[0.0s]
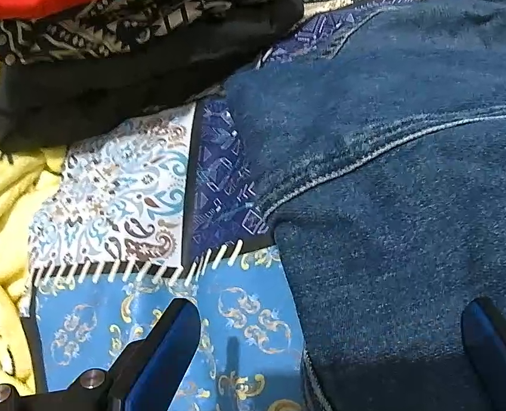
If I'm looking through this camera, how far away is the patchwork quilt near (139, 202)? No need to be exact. The distance from the camera to the patchwork quilt near (139, 202) is 22 cm.
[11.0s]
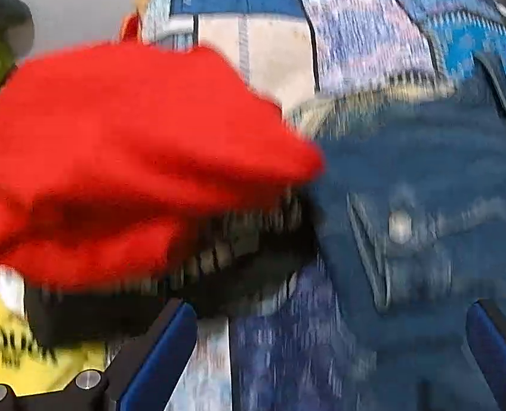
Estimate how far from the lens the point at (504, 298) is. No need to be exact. Judging by eye, the point at (504, 298) is 20 cm from the camera.
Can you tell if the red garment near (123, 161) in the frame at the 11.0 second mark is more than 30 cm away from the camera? no
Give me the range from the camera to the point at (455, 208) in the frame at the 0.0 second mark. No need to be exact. The camera sees the point at (455, 208) in the frame at the 0.0 second mark at a depth of 11 cm.
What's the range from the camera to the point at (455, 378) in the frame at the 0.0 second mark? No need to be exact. The camera is separated from the point at (455, 378) in the frame at the 0.0 second mark by 8 cm.
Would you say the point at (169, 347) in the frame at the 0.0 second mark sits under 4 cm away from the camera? no
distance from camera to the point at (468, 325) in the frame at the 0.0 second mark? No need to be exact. The point at (468, 325) in the frame at the 0.0 second mark is at a depth of 9 cm.
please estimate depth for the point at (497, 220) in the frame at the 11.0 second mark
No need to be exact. Relative to the camera, the point at (497, 220) in the frame at the 11.0 second mark sits at a depth of 22 cm.
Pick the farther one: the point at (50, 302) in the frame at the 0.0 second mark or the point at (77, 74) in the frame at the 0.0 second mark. Depth comparison of the point at (50, 302) in the frame at the 0.0 second mark and the point at (77, 74) in the frame at the 0.0 second mark: the farther is the point at (77, 74) in the frame at the 0.0 second mark.
